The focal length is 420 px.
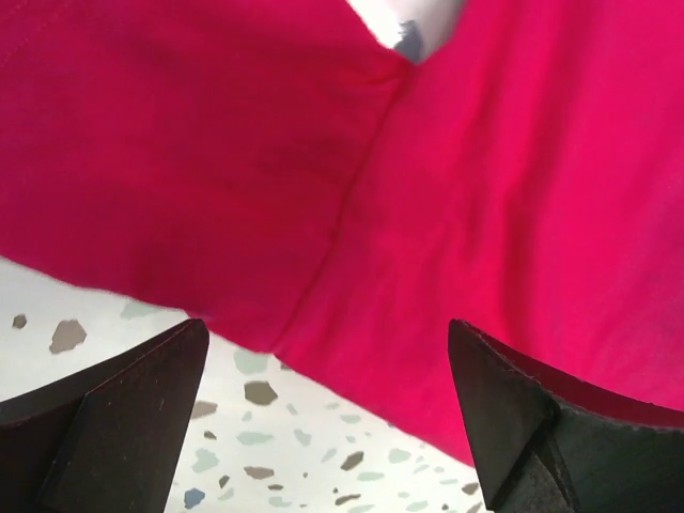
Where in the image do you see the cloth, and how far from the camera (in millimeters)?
(363, 204), 174 millimeters

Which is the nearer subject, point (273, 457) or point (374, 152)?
point (374, 152)

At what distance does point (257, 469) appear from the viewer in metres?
0.258

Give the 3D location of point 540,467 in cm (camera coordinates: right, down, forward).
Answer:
(3.7, 4.1, 8.1)

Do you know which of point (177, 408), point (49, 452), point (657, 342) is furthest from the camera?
point (657, 342)

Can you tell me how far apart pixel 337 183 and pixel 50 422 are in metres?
0.123

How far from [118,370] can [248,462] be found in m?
0.184

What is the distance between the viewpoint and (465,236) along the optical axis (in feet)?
0.649

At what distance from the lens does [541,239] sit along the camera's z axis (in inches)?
8.30

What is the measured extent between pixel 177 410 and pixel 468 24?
0.159m

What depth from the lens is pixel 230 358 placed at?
0.205 metres

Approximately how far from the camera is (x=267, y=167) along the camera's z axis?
0.517 feet

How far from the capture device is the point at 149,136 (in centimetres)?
14.2

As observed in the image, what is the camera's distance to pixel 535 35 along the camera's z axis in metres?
0.153

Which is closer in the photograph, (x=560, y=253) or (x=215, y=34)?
(x=215, y=34)

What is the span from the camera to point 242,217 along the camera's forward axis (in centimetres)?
16.6

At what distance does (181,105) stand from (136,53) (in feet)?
0.062

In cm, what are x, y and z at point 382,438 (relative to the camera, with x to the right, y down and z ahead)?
(2.2, 11.7, 27.2)
